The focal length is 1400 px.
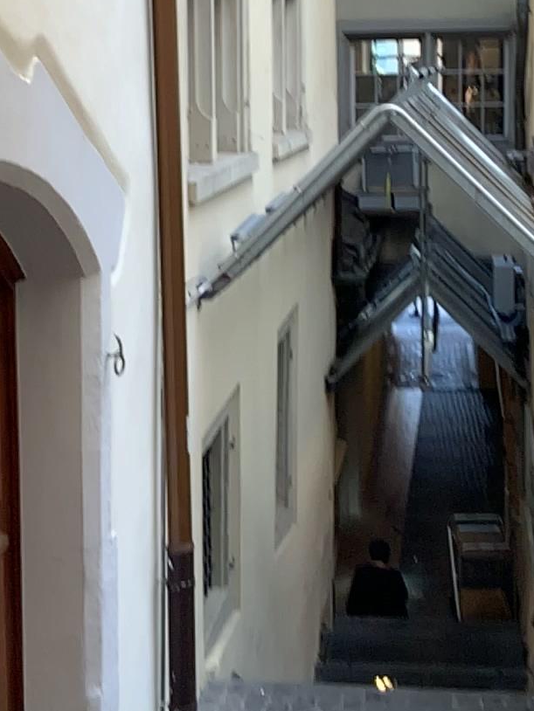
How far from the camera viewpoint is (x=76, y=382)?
14.6ft

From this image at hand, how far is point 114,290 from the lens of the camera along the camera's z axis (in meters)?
4.55

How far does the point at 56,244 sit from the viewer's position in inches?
162

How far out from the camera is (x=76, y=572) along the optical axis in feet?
15.0
